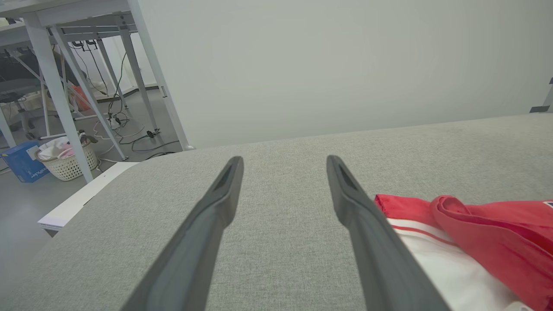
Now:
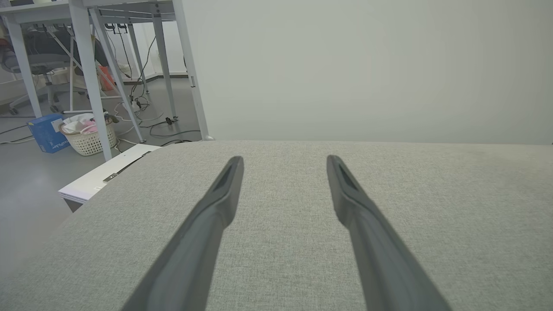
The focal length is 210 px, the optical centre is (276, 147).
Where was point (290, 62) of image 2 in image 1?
[260, 61]
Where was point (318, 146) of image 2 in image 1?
[296, 144]
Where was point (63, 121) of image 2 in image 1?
[39, 147]
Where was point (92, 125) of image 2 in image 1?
[69, 148]
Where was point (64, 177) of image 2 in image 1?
[45, 206]
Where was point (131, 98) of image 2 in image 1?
[109, 115]
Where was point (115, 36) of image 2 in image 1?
[85, 53]
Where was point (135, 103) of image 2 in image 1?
[113, 119]
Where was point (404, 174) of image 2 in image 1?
[382, 162]
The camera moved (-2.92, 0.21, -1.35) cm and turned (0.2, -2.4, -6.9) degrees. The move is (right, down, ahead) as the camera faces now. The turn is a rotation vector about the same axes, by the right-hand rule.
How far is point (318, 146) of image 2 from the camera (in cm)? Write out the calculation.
Same point in image 1: (296, 144)
Lens distortion: small
Without the rotation = (296, 144) rotated by (-0.2, 2.4, 6.9) degrees = (305, 148)
Disparity in x = 305 - 318 = -13 px
Pixels from centre = 305 - 276 = 29 px
Depth = (focal length * move right - pixels from centre * move ahead) / disparity = (210 * (-2.92) - 29 * (-1.35)) / (-13) = (-613.2 - (-39.15)) / (-13) = -574.05 / (-13) = 44.2 cm
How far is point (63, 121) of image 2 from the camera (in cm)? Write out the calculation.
Same point in image 1: (39, 147)
Lens distortion: too large to triangulate
Estimated depth ~ 128.4 cm
